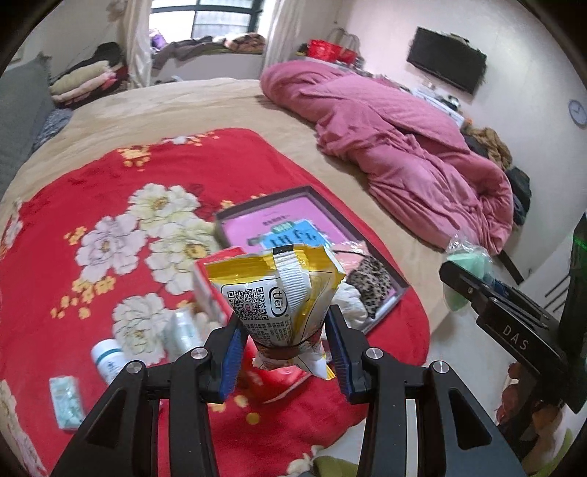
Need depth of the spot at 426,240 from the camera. 51.3 centimetres
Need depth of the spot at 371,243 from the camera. 40.8 centimetres
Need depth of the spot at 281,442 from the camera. 19.5 centimetres
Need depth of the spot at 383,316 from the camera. 31.8 centimetres
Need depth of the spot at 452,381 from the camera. 5.3 centimetres
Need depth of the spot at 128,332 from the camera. 24.6 centimetres
